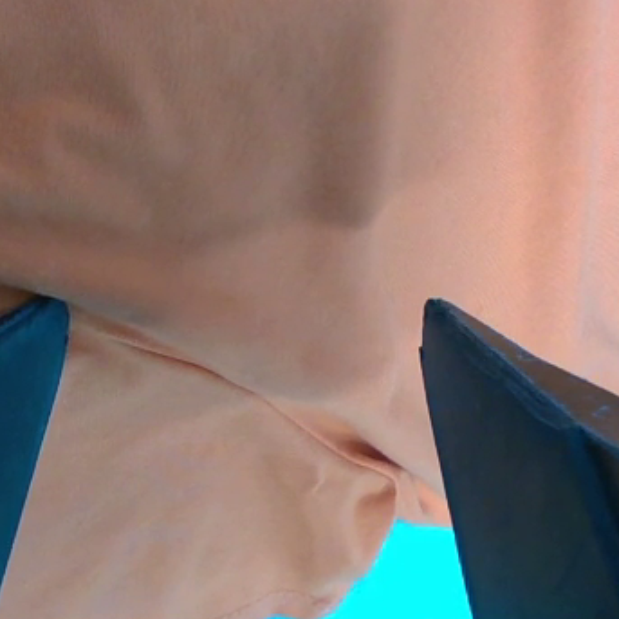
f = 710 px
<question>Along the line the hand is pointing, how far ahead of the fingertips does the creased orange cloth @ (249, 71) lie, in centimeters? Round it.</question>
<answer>It's 4 cm.</answer>
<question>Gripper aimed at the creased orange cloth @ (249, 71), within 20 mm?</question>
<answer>no</answer>
